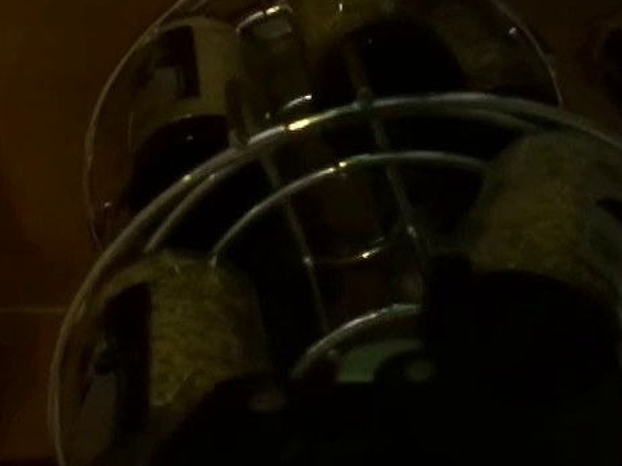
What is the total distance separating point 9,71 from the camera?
370 millimetres

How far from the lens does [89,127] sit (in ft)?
1.23

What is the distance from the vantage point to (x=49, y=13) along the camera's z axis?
0.36 metres

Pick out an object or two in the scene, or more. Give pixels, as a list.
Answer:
- spice bottle (560, 221)
- round wire rack (450, 97)

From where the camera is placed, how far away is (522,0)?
37.4 centimetres

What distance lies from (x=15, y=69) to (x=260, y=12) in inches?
3.86

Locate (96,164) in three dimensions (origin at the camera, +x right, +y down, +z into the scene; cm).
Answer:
(-7.9, -2.6, 38.3)

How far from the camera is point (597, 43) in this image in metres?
0.38

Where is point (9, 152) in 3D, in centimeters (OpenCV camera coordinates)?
(-11.1, -3.1, 38.6)

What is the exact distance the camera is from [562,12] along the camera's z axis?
0.38 meters

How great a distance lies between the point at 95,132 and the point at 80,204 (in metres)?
0.04

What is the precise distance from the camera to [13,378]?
0.44 meters

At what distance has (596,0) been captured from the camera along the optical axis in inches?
14.81
